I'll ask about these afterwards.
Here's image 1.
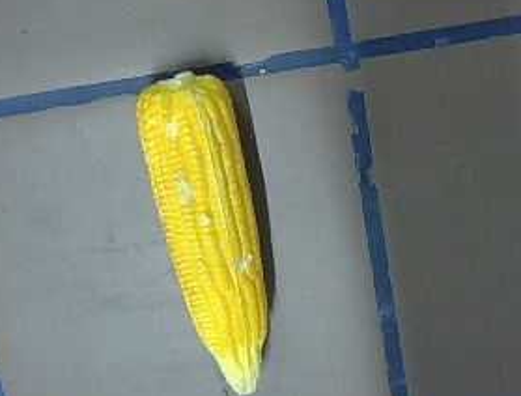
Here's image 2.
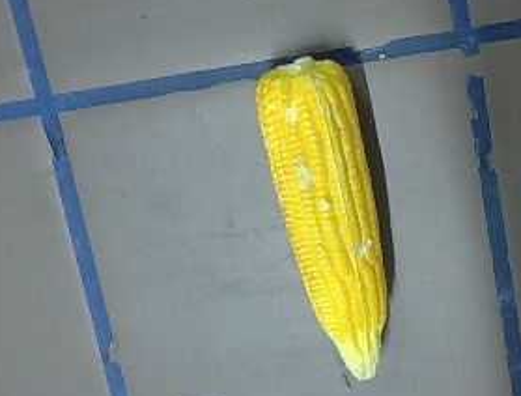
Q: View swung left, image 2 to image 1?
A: no
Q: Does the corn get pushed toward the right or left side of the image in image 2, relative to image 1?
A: right
